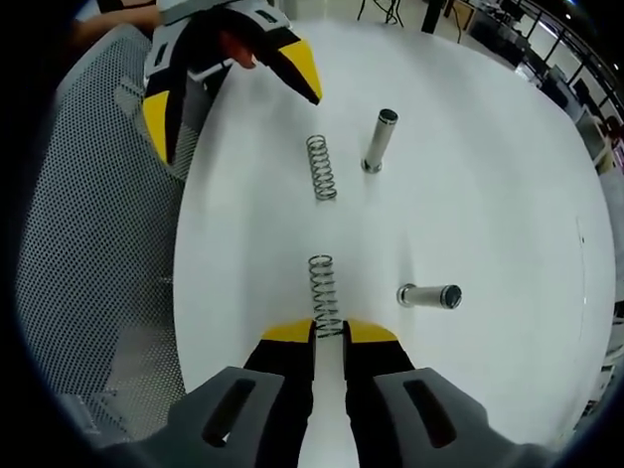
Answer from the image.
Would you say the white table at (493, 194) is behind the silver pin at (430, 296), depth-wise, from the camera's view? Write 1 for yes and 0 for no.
1
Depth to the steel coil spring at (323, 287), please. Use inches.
5.3 inches
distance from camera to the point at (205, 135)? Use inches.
7.3 inches
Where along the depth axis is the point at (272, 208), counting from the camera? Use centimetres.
15.3 centimetres
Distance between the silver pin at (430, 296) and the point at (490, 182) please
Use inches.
6.2 inches
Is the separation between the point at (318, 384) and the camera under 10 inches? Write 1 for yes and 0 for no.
1
